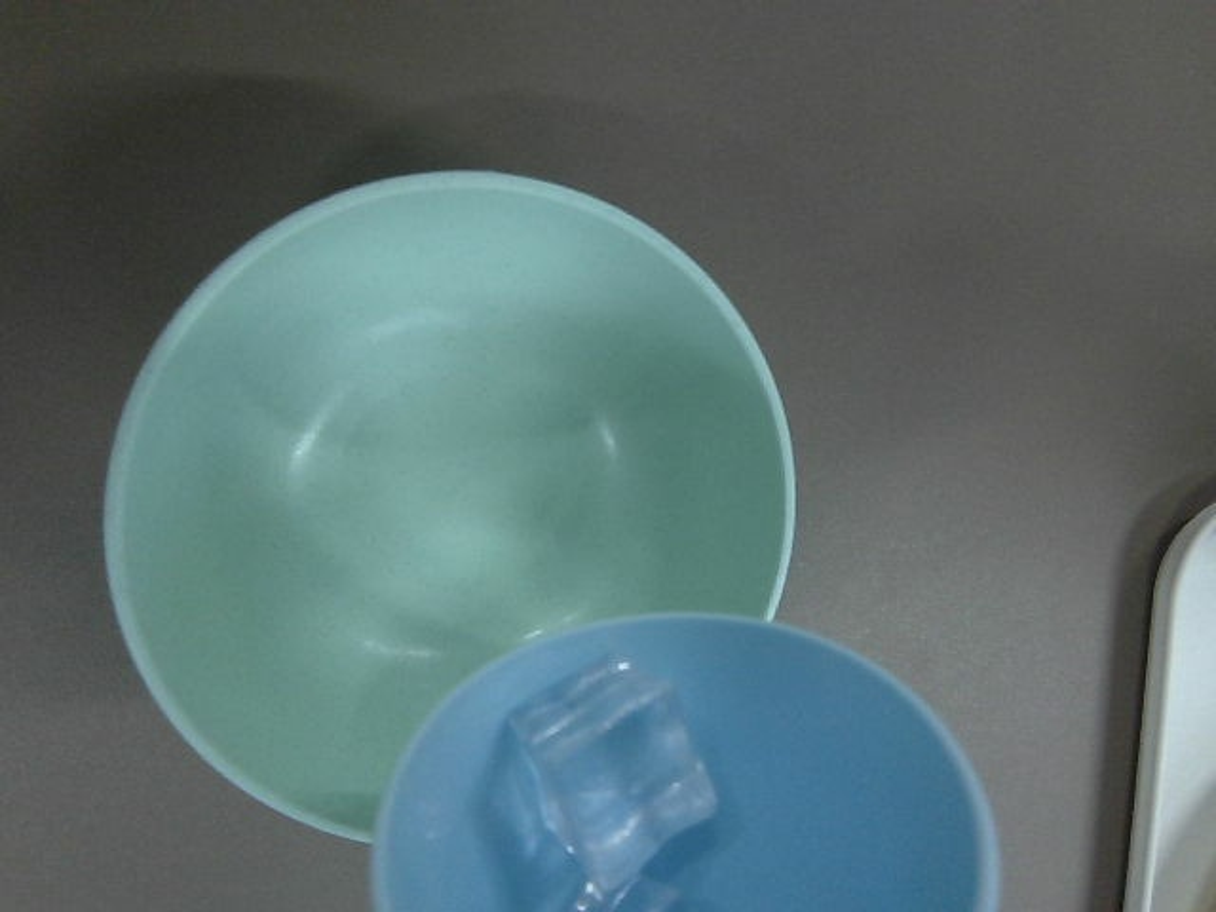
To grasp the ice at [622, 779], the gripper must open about 3.1 cm.
